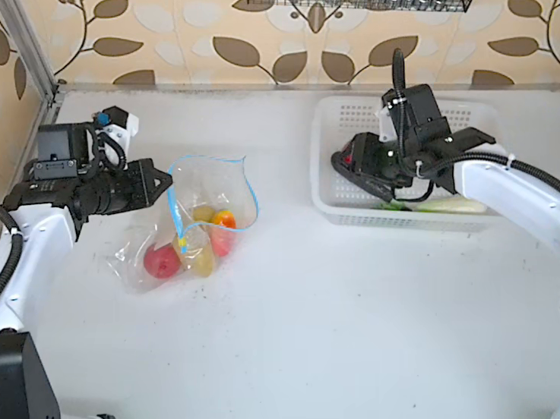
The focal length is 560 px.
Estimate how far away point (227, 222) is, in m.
0.94
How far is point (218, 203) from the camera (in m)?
0.99
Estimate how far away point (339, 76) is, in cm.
124.1
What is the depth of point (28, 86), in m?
1.21
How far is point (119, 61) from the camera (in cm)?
120.9
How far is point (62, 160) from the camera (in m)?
0.67
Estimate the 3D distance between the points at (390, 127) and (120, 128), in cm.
37.3
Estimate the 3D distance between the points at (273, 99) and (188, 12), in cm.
25.6
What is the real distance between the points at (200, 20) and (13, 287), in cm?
74.7
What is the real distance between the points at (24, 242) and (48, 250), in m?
0.03
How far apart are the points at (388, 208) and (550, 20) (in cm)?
53.9
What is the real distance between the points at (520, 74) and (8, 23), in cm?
108.1
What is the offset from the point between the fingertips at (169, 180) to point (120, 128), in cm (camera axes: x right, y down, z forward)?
-5.3, -7.7, -7.8
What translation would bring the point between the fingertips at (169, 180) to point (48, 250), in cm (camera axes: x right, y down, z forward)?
-6.1, 5.0, -30.2
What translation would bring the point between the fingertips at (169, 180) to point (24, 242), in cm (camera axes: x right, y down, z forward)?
-7.6, 3.9, -32.0
